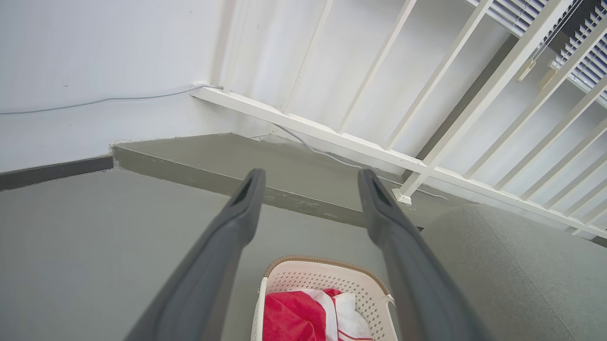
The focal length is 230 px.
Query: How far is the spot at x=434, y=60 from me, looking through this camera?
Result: 90.9 cm
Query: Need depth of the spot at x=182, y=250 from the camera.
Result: 54.7 cm
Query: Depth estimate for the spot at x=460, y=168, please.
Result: 114.9 cm
